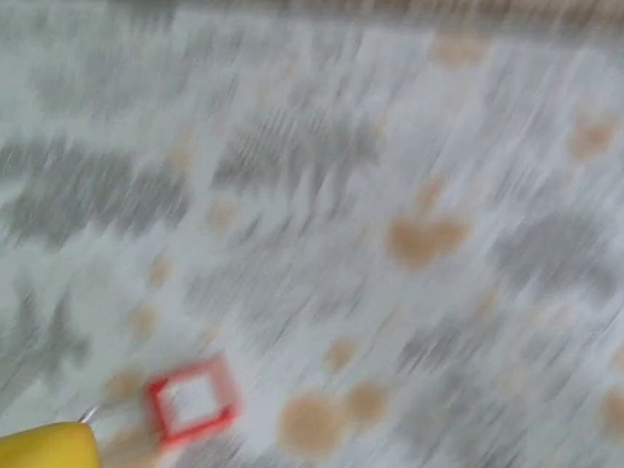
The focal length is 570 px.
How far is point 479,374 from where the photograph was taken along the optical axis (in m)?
0.418

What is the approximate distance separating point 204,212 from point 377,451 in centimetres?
20.7

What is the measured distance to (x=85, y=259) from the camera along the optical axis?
38.3cm

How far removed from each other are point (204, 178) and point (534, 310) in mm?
291

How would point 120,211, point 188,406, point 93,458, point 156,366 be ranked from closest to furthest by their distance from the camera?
point 93,458 < point 188,406 < point 156,366 < point 120,211

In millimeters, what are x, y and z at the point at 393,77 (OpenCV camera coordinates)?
(82, -156, 560)

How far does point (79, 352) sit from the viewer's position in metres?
0.353

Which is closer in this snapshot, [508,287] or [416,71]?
[508,287]

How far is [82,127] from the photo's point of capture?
0.433m

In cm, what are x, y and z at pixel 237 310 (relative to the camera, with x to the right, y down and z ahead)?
(-5.0, 5.2, 39.3)

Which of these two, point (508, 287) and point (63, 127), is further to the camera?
point (508, 287)

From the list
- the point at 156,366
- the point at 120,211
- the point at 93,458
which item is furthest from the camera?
the point at 120,211

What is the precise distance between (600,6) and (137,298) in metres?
0.691

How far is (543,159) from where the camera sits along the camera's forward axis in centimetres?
56.5

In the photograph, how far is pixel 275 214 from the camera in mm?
440

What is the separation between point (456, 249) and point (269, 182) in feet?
0.541

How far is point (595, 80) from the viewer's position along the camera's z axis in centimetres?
67.0

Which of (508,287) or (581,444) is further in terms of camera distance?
(508,287)

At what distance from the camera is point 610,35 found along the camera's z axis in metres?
0.737

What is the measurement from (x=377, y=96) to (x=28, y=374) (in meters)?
0.368

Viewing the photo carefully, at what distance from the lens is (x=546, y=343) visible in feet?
1.474

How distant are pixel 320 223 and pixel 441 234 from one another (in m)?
0.107

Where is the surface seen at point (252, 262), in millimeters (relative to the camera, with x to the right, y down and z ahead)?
(-42, 20, 414)
